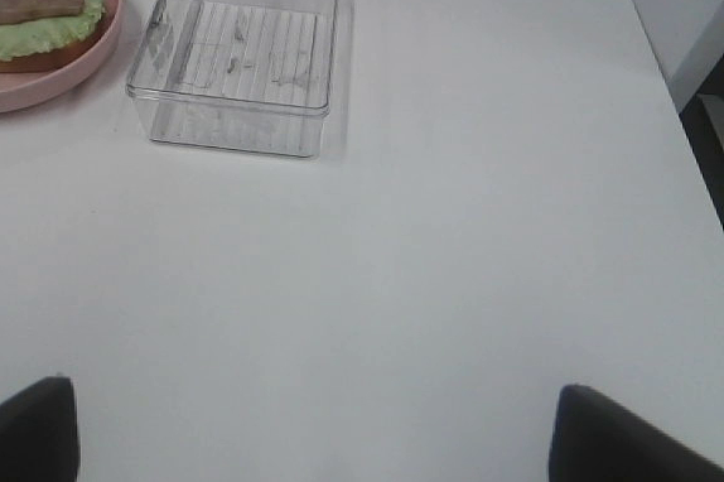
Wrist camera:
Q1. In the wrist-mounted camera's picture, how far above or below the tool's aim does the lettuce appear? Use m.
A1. Estimate: 0.058 m up.

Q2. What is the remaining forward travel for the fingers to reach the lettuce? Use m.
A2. Around 0.378 m forward.

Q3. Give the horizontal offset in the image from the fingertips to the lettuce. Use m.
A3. I'd say 0.214 m to the left.

